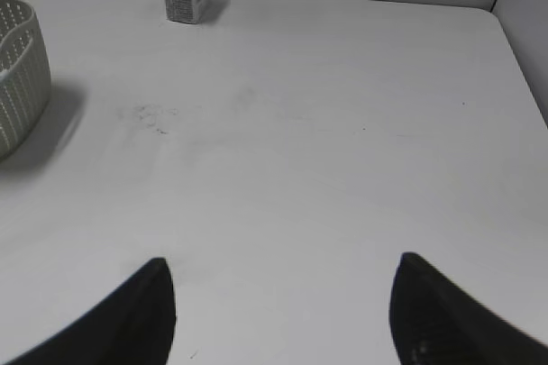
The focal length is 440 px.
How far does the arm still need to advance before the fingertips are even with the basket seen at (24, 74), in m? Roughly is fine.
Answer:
0.30
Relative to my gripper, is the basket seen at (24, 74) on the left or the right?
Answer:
left
